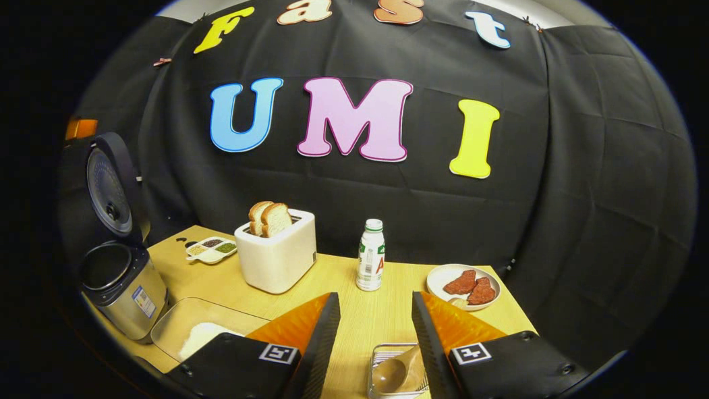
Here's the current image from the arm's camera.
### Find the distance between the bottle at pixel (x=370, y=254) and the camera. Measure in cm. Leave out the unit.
48.6

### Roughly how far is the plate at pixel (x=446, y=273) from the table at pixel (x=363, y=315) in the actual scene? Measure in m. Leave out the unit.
0.296

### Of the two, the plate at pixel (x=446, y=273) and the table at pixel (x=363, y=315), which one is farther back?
plate

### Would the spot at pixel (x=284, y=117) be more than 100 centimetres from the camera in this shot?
Nope.

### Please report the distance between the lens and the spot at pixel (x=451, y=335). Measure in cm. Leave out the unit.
7.8

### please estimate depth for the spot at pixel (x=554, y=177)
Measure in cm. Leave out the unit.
60.2

